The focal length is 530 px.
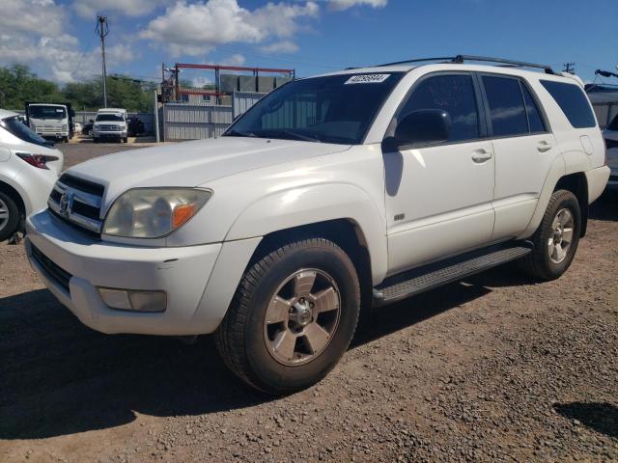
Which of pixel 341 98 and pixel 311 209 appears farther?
pixel 341 98

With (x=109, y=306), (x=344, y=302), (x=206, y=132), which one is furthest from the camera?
(x=206, y=132)

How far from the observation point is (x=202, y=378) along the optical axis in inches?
121

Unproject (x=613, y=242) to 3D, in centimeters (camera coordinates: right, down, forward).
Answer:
(385, 14, 663)

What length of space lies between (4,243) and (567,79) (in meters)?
6.35

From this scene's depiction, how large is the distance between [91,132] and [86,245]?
4176cm

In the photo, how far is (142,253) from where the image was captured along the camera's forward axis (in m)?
2.42

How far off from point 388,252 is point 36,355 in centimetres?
230

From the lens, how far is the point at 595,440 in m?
2.51

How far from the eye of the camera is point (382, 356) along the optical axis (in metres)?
3.38

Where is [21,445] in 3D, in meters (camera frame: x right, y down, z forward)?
(-1.34, 1.00, 2.45)

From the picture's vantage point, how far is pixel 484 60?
427 cm

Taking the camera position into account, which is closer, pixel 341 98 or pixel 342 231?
pixel 342 231

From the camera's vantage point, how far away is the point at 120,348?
3.42 m

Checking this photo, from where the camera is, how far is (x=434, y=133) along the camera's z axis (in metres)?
3.11

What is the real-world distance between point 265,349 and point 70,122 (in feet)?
107

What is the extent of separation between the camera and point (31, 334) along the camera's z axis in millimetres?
3605

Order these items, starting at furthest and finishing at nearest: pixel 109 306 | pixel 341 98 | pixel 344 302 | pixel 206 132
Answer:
1. pixel 206 132
2. pixel 341 98
3. pixel 344 302
4. pixel 109 306

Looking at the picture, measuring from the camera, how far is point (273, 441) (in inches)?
98.6

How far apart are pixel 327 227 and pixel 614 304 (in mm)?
2872

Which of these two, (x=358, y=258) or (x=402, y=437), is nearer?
(x=402, y=437)

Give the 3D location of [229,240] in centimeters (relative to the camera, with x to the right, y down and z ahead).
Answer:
(-38, 4, 250)

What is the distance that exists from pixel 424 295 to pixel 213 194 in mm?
2634
